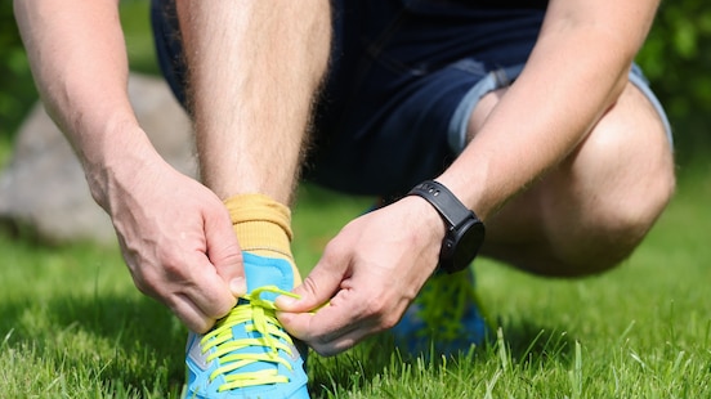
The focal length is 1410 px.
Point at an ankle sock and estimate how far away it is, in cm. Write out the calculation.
Position in the image: (263, 227)
Edges: (236, 196), (299, 283)
Size in the image = √((299 − 236)² + (283 − 196)²) = 107 px
Actual size ≈ 9.6 cm
Depth = focal length × actual size / size in the image = 1410 × 9.6 / 107 = 126.5 cm
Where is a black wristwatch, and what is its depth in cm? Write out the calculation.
Position in the image: (455, 225)
Edges: (432, 180), (470, 263)
Size in the image = √((470 − 432)² + (263 − 180)²) = 91 px
Actual size ≈ 7.8 cm
Depth = focal length × actual size / size in the image = 1410 × 7.8 / 91 = 120.9 cm
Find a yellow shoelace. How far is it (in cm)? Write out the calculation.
Position in the image: (251, 344)
Edges: (226, 390), (273, 286)
Size in the image = √((273 − 226)² + (390 − 286)²) = 114 px
Actual size ≈ 9.9 cm
Depth = focal length × actual size / size in the image = 1410 × 9.9 / 114 = 122.4 cm
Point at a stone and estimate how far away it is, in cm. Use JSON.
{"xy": [61, 176], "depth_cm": 326.7}
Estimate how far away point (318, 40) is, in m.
1.405
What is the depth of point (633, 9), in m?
1.310
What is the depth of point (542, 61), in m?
1.281
